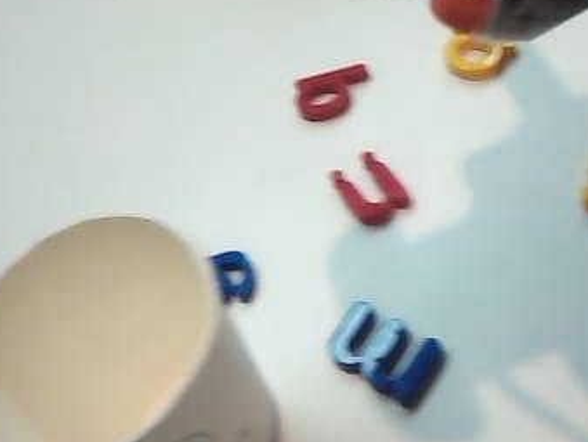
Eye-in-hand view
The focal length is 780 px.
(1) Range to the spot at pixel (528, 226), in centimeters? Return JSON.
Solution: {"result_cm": 27.2}
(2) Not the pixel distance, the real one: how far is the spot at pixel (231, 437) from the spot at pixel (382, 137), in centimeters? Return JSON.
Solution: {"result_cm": 14.6}
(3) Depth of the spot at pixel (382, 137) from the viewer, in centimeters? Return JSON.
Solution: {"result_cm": 31.3}
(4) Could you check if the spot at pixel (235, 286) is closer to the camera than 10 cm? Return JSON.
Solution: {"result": false}
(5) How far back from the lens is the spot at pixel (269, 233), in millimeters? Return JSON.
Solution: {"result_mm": 304}
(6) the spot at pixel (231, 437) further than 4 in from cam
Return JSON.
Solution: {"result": true}
